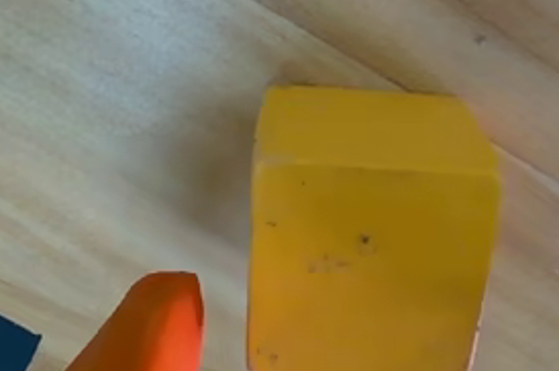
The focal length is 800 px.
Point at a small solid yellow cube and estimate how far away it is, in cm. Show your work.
Position in the image: (374, 190)
Edge pixels: (253, 228), (493, 238)
Size in pixels = √((493 - 253)² + (238 - 228)²) = 240 px
True size ≈ 3.8 cm
Depth = focal length × true size / size in pixels = 800 × 3.8 / 240 = 12.7 cm
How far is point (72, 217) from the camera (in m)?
0.16
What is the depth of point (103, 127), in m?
0.15
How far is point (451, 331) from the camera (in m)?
0.14
